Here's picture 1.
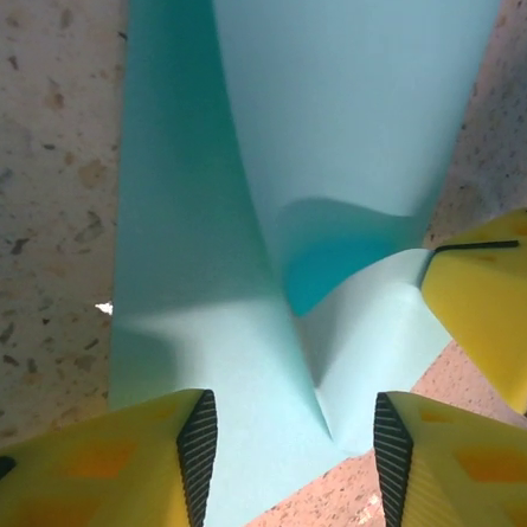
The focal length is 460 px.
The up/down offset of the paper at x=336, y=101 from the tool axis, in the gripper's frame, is 55 mm up.
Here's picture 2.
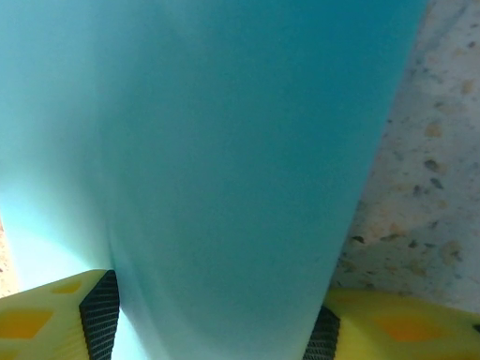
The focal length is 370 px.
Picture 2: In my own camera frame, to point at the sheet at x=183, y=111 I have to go up.
